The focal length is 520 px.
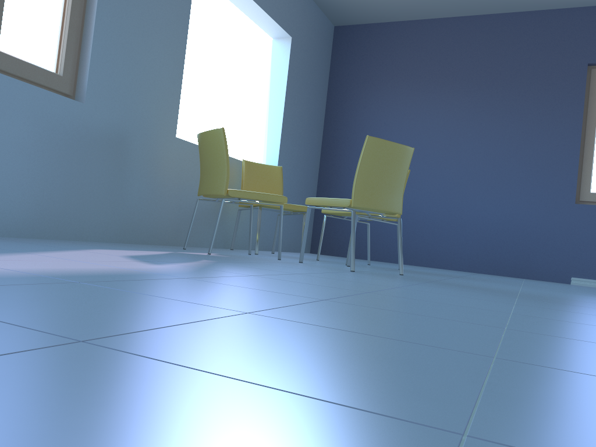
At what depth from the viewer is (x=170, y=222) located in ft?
11.1

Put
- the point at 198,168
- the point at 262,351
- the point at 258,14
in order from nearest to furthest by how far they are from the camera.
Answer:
1. the point at 262,351
2. the point at 198,168
3. the point at 258,14

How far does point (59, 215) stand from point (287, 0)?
302 centimetres

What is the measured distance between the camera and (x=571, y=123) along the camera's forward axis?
15.2 ft

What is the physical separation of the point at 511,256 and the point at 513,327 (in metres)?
4.00

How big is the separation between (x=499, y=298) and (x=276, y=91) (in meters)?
3.40

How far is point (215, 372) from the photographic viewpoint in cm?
48

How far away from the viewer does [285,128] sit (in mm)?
4790

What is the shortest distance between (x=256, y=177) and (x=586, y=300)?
2397 millimetres

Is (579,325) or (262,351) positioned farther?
(579,325)

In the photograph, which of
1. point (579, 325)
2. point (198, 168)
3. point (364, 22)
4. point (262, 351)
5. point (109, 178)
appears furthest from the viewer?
point (364, 22)

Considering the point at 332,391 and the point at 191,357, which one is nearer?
the point at 332,391

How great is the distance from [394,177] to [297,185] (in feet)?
7.96

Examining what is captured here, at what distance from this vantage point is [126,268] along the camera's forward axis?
146 cm

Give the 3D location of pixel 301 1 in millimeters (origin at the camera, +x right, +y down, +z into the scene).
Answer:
(30, -2092, 4862)

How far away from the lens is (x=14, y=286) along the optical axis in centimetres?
88

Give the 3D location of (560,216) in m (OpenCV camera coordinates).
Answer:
(2.35, -0.07, 4.61)

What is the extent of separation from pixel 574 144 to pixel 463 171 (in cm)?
98

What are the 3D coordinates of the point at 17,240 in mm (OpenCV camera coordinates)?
(-1210, 71, 2224)

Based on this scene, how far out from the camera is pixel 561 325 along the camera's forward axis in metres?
1.19

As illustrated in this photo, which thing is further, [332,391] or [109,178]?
[109,178]

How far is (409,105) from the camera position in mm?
5247

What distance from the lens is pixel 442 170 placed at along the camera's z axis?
506 centimetres
